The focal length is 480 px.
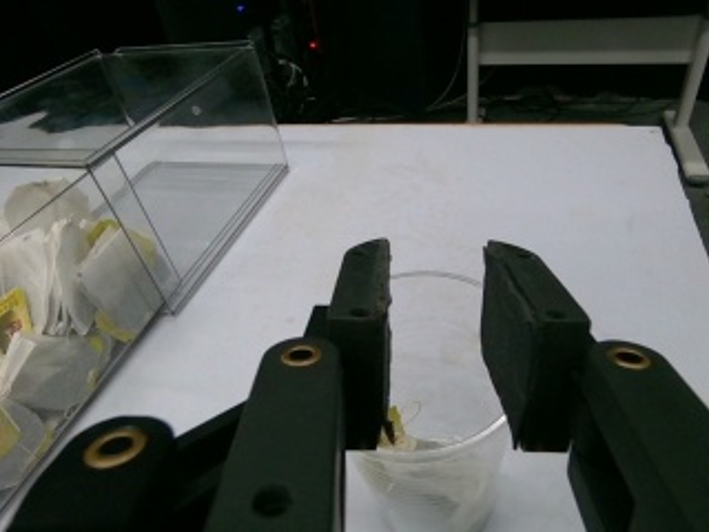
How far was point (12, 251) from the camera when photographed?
27.0 cm

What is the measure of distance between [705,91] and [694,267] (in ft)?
6.611

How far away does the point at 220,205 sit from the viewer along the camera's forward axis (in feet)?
1.151

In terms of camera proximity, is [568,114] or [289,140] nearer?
[289,140]

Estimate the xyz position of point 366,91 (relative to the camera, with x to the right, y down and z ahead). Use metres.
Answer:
(0.048, -0.637, 1.764)

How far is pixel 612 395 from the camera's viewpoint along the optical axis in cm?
6.1

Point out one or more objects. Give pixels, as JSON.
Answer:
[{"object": "cup", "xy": [433, 322]}, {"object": "clear box", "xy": [151, 134]}]

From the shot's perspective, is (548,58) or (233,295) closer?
(233,295)

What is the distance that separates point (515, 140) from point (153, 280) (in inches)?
12.47

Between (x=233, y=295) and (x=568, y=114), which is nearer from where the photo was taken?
(x=233, y=295)

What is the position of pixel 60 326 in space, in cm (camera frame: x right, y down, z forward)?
(-14.9, 3.1, 25.8)

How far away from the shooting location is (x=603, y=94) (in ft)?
6.297

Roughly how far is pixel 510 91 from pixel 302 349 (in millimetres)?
2263

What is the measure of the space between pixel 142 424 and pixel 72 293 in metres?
0.230

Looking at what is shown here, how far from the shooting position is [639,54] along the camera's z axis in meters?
1.557

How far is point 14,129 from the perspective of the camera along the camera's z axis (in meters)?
0.362

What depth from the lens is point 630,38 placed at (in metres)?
1.537

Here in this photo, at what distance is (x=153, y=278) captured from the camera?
0.295m
